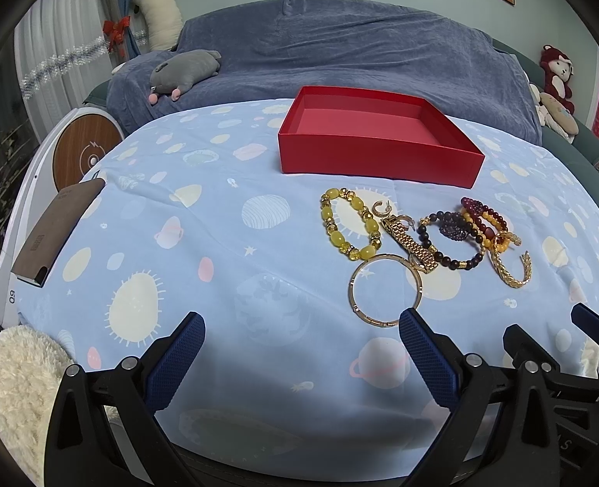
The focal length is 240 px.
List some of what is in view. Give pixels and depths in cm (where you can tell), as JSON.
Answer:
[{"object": "dark bead bracelet", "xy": [451, 242]}, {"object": "thin gold bangle", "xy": [387, 292]}, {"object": "brown phone-like slab", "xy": [55, 230]}, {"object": "blue planet-print cloth", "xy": [222, 242], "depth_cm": 20.1}, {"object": "blue-covered sofa", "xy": [358, 52], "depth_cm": 92.0}, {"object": "gold watch band", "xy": [410, 244]}]

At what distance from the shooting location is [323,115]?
385 millimetres

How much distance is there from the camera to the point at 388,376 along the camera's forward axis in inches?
4.88

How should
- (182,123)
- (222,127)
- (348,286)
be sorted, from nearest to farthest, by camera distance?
(348,286) < (222,127) < (182,123)

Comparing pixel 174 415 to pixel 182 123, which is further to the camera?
pixel 182 123

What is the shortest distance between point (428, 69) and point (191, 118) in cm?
119.5

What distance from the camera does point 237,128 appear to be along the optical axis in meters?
0.372

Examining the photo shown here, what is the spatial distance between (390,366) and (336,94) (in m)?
0.441

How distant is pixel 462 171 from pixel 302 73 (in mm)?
950

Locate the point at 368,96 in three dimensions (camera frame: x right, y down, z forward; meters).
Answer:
(0.131, -0.278, 0.378)

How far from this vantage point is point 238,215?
8.75 inches

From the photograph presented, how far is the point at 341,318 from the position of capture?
153mm

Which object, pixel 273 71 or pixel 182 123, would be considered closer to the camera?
pixel 182 123

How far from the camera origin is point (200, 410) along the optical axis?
0.112 m

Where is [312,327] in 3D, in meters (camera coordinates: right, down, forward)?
(0.008, 0.055, 0.149)

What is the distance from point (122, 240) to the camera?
20.9 centimetres

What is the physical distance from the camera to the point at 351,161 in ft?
0.798
